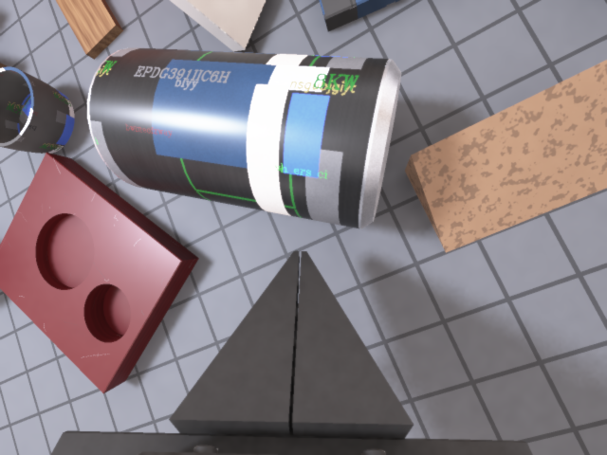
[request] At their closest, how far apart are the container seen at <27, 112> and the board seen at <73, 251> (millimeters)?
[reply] 9 millimeters
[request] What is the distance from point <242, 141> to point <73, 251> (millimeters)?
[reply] 163 millimeters
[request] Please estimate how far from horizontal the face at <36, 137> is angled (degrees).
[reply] 87 deg
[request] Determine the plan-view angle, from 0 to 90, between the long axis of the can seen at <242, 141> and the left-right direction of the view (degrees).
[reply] 11 deg
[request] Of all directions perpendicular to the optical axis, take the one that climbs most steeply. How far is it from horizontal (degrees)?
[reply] 14 deg
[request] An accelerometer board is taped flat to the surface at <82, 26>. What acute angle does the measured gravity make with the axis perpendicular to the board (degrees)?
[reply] 0 deg
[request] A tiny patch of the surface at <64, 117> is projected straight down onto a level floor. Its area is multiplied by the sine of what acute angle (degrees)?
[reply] 9 deg
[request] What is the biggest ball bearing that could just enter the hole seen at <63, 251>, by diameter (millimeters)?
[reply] 48 millimeters
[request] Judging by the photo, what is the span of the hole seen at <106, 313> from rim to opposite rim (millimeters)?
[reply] 35 millimeters
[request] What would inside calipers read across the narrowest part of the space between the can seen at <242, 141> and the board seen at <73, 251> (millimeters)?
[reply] 27 millimeters
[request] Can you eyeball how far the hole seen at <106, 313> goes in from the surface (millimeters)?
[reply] 13 millimeters
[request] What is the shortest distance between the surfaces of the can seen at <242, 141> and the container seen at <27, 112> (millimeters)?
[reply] 89 millimeters
